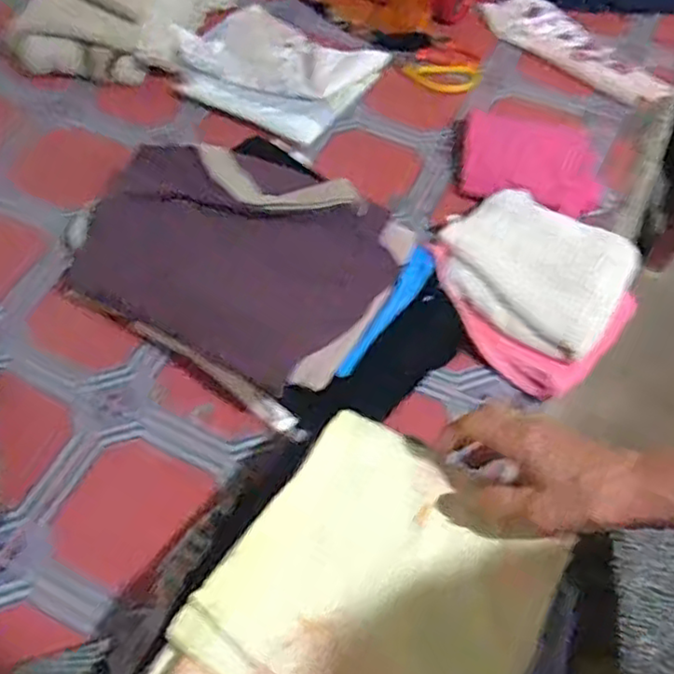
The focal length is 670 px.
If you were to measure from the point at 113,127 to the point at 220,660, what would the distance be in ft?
2.35

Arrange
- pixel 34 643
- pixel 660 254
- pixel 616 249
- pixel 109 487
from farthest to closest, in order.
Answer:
pixel 660 254 > pixel 616 249 > pixel 109 487 > pixel 34 643

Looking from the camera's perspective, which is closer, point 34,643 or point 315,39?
point 34,643

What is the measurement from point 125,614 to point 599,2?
1.20 m

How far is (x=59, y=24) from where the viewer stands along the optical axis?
2.992ft

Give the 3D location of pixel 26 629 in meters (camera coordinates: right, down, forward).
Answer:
(-0.257, 0.242, 0.564)

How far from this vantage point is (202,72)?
0.94 metres

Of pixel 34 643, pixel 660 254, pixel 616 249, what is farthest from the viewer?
pixel 660 254

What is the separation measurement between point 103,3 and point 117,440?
2.103 feet

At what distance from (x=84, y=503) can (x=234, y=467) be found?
0.463 ft

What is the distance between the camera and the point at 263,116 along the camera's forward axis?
89.6cm

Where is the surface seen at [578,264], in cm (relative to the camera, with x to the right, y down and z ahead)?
(25.3, -7.6, 70.5)

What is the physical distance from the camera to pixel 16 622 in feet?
1.86

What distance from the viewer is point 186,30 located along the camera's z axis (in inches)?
37.80

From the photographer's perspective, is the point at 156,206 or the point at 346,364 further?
the point at 156,206

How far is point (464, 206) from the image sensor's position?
32.41 inches

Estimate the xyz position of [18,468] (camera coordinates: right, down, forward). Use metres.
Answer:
(-0.339, 0.140, 0.721)

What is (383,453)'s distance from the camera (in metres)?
0.51

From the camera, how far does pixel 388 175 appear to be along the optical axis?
0.84 metres

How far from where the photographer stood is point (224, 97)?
3.016ft

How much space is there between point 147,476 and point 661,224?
1.43 meters

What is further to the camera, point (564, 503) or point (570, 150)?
point (570, 150)

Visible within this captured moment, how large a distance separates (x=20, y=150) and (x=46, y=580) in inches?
21.92
